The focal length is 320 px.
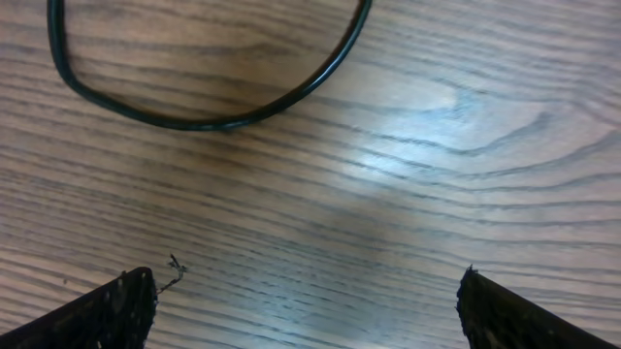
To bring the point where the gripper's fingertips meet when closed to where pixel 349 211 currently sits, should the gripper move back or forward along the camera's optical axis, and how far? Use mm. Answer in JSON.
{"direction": "forward", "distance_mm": 49}

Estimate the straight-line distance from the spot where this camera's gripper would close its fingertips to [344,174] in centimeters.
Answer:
6.0

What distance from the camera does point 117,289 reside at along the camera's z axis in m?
0.078

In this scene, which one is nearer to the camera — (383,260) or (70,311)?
(70,311)

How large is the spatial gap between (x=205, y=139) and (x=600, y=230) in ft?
0.595

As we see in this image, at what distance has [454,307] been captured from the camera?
14.8 centimetres

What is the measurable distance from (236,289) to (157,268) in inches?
1.58

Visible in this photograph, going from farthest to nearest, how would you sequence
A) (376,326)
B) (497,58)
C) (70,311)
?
(376,326) > (497,58) > (70,311)

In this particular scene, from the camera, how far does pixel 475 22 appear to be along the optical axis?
5.12 inches

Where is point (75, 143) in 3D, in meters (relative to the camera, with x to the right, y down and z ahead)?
(-0.112, -0.015, 0.148)

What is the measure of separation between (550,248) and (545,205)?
2.1 cm

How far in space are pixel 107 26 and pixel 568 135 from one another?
20.7 cm

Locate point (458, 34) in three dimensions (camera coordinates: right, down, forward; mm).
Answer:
(62, -59, 131)

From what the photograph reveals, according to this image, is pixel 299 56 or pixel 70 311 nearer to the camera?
pixel 70 311

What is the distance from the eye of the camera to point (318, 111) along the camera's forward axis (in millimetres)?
139

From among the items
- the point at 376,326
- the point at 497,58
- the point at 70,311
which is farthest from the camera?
the point at 376,326

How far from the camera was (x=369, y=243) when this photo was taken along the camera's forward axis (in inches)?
5.74

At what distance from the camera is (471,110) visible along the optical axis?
0.443 feet

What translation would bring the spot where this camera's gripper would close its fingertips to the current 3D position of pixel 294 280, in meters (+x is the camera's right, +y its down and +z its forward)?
(-0.007, 0.017, 0.055)

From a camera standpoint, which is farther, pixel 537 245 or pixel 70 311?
pixel 537 245

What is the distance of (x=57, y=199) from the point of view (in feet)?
0.499

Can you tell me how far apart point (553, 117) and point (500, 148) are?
25 mm

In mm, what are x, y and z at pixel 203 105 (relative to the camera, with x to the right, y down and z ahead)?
(-49, -31, 142)

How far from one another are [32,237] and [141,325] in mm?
115

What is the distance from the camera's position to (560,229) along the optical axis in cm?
14.0

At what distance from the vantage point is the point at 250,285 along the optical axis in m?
0.152

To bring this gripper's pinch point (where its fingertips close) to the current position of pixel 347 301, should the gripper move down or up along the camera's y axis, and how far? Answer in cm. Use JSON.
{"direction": "down", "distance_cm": 2.7}
